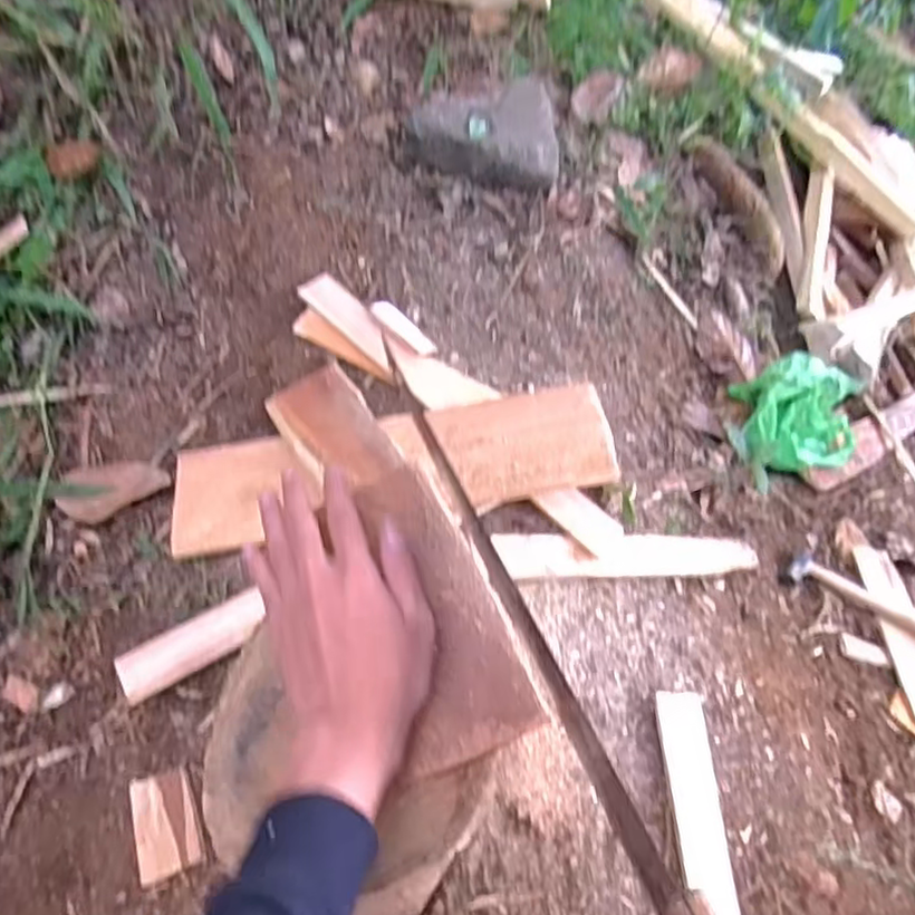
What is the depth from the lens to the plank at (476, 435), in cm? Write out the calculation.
Edge pixels: (171, 508), (610, 432)
Actual size across the view ≈ 40.6 cm
Size in the image = sqrt((610 - 171)^2 + (508 - 432)^2) = 446 px
Focal length ≈ 760 px
Distance from the camera = focal length * actual size / size in the image = 760 * 40.6 / 446 = 69.2 cm
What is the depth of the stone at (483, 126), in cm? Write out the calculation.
Edge pixels: (406, 133), (555, 133)
Actual size across the view ≈ 17.0 cm
Size in the image = 555 - 406 = 149 px
Distance from the camera = focal length * actual size / size in the image = 760 * 17.0 / 149 = 86.7 cm
